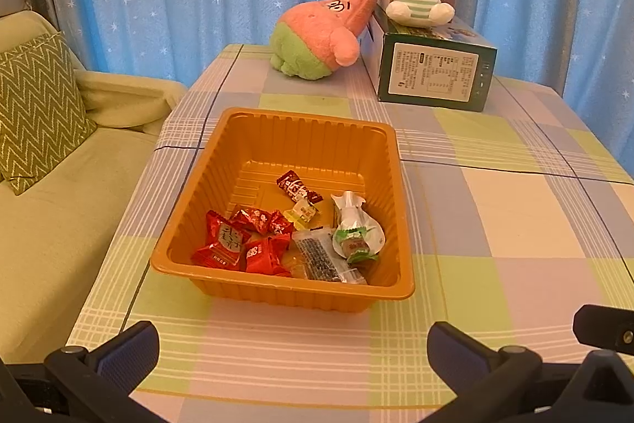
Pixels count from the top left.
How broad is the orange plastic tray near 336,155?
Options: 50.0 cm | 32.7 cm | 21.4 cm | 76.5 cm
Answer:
21.4 cm
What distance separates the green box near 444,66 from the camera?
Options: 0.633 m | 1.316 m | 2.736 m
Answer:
0.633 m
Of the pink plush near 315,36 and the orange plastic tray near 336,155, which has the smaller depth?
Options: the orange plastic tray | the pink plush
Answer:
the orange plastic tray
